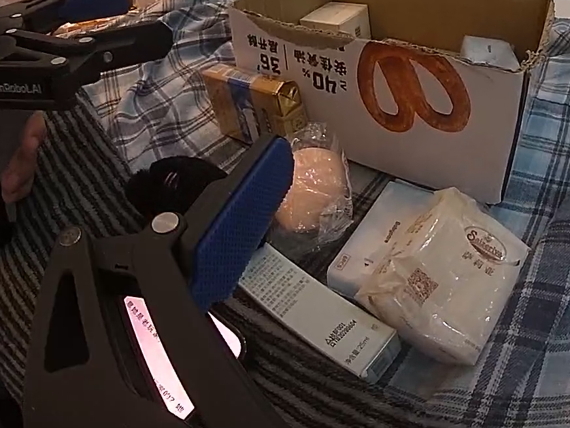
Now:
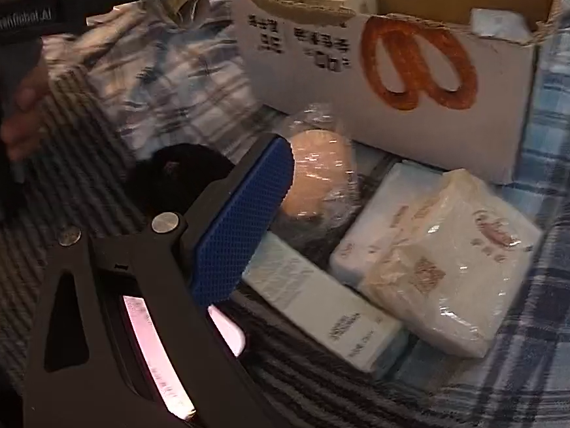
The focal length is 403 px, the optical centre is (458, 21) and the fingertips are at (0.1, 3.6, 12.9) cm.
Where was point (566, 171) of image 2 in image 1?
[552, 193]
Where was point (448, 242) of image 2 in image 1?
[441, 255]
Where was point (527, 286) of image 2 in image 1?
[515, 298]
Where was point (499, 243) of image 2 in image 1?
[488, 257]
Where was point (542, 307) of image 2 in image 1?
[530, 318]
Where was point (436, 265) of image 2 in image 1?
[429, 276]
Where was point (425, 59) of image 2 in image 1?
[420, 83]
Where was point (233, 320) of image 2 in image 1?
[230, 326]
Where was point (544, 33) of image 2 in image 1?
[533, 61]
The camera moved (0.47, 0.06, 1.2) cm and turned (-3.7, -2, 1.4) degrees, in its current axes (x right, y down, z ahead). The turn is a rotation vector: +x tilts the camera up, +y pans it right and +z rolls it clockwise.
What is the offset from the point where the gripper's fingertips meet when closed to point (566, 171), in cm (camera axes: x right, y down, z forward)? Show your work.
Match in image 1: (552, 193)
Lens distortion: too large to triangulate
Estimated depth ≈ 23.3 cm
Right of the camera ≈ 6.8 cm
Down from the camera ≈ 9.4 cm
From the fingertips = (right, down, depth) - fingertips = (6.8, 9.4, 23.3) - (0.1, 3.6, 12.9) = (6.7, 5.8, 10.4) cm
Between the fingers? no
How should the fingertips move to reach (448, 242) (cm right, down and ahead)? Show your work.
Match in image 1: (441, 255)
Lens distortion: too large to triangulate
Estimated depth ≈ 14.8 cm
Right of the camera ≈ -0.4 cm
Down from the camera ≈ 9.1 cm
From the fingertips = (right, down, depth) - fingertips = (-0.4, 9.1, 14.8) - (0.1, 3.6, 12.9) = (-0.5, 5.5, 1.9) cm
Between the fingers? no
